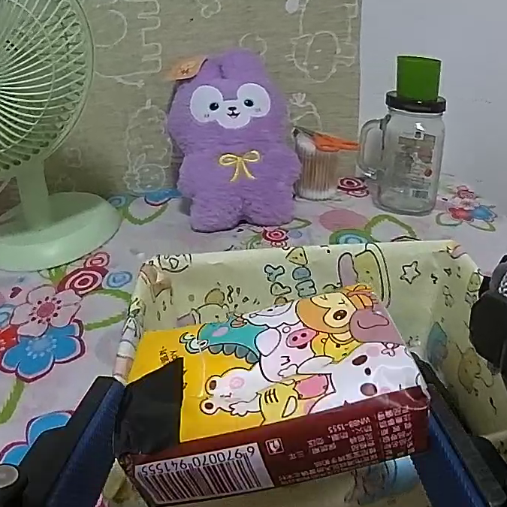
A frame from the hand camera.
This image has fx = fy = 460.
<question>In a mirror-image copy of this photo, is the purple plush toy to the right or left of the cartoon-print tissue pack? Answer in JSON.</question>
<answer>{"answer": "right"}</answer>
<question>Which way, right or left in the camera's view, would the cartoon-print tissue pack move if kicked on the side turned away from the purple plush toy? Answer in JSON.</question>
<answer>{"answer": "left"}</answer>
<question>Which would use up less space in a suitcase: the cartoon-print tissue pack or the purple plush toy? Answer in JSON.</question>
<answer>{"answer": "the cartoon-print tissue pack"}</answer>
<question>In a smallest-to-largest lineup, would putting the cartoon-print tissue pack after the purple plush toy be a mistake? Answer in JSON.</question>
<answer>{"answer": "yes"}</answer>
<question>Someone says the purple plush toy is nearer to the camera than the cartoon-print tissue pack. Are they right? Answer in JSON.</question>
<answer>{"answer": "no"}</answer>
<question>If the arm drove the camera straight at either of the cartoon-print tissue pack or the purple plush toy at the same speed, which would leave less time to stop before impact? Answer in JSON.</question>
<answer>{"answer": "the cartoon-print tissue pack"}</answer>
